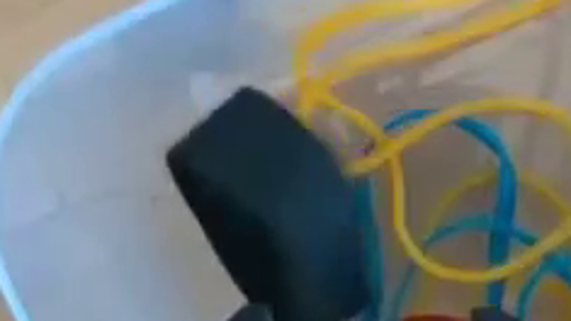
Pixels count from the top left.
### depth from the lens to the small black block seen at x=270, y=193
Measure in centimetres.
15.3 centimetres

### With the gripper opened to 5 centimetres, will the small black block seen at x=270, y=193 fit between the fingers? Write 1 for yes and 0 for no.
1

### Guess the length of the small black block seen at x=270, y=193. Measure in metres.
0.051 metres

